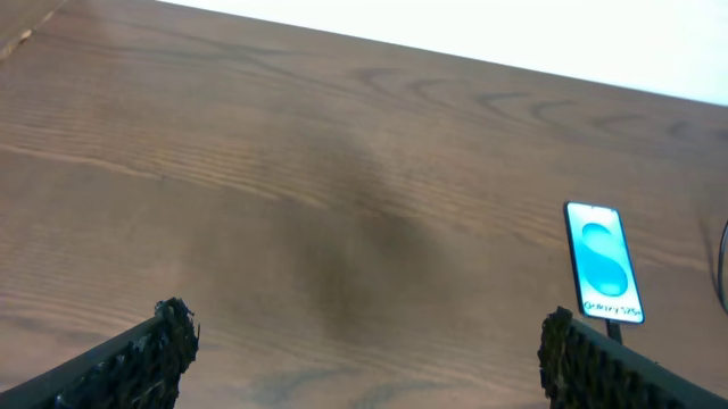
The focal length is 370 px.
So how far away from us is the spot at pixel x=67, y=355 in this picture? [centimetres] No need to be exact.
36 cm
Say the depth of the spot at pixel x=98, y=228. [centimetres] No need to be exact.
43 cm
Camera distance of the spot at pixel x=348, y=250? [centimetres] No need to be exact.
45 cm
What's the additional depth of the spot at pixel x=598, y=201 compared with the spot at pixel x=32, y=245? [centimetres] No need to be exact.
12 cm
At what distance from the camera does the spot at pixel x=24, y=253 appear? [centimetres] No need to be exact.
40 cm
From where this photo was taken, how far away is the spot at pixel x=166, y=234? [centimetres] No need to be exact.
43 cm
